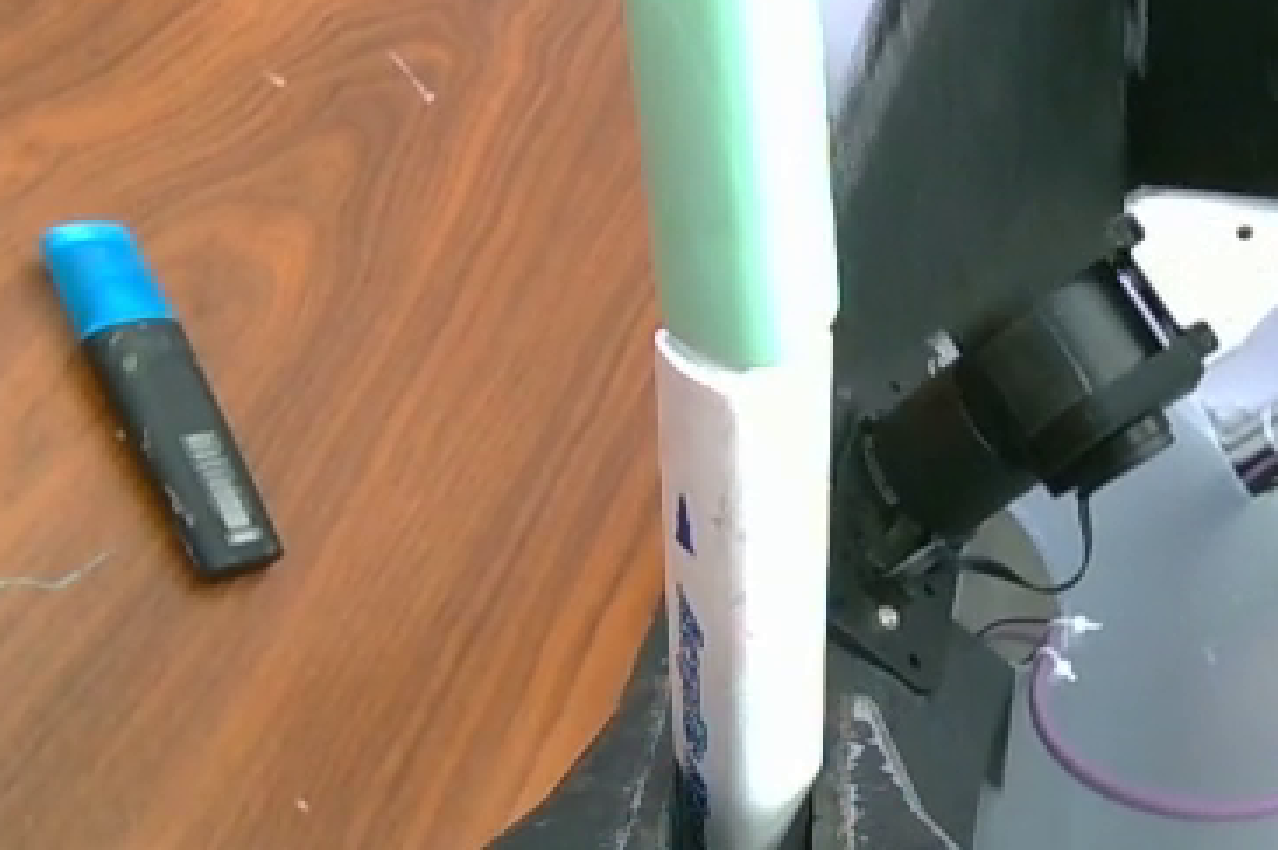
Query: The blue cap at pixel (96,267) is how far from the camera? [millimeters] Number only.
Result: 364
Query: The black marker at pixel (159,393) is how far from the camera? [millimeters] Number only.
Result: 360
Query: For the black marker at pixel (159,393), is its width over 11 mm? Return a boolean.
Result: True
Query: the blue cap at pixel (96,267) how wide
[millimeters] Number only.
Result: 22
